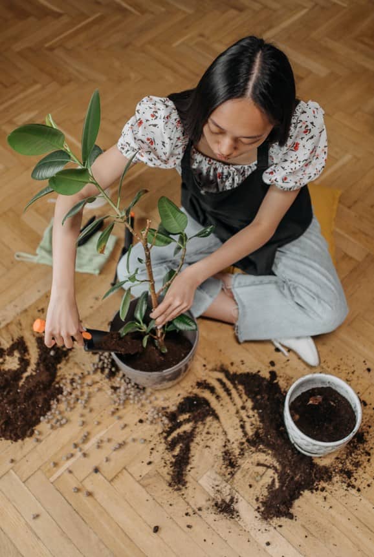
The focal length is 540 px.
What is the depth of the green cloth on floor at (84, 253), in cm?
158.8
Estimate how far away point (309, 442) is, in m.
1.229
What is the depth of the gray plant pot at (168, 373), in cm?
126.5
